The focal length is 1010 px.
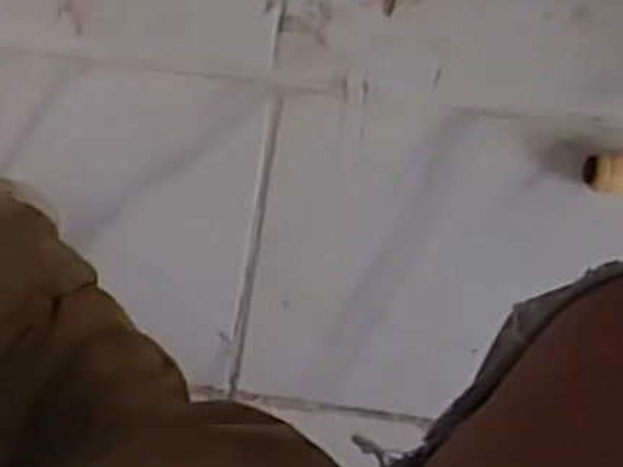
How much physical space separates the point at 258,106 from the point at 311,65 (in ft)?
0.14

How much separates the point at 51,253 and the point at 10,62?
322 mm

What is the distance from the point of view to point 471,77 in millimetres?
613

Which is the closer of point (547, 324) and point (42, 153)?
point (547, 324)

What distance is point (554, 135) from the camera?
0.61m

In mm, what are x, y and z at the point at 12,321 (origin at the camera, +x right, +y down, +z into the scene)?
(-99, 29, 341)

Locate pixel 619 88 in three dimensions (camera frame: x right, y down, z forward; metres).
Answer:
(0.188, -0.088, 0.609)

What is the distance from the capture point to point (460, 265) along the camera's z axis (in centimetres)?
61.3

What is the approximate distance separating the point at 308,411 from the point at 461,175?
0.561ft

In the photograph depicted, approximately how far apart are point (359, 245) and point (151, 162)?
0.14 meters

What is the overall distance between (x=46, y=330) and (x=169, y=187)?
30.2 centimetres

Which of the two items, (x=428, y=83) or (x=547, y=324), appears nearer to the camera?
(x=547, y=324)

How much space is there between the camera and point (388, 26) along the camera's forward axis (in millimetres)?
618

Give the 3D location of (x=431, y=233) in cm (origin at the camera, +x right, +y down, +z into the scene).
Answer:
(7.4, 0.0, 61.8)

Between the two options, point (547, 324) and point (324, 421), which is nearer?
point (547, 324)

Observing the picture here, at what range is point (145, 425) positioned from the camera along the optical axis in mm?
351

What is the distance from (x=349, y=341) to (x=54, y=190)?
20.6 cm

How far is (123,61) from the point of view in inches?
24.96

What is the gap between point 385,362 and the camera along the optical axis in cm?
60.5

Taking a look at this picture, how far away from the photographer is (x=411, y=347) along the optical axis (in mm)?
604

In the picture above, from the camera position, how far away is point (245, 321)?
0.63 metres
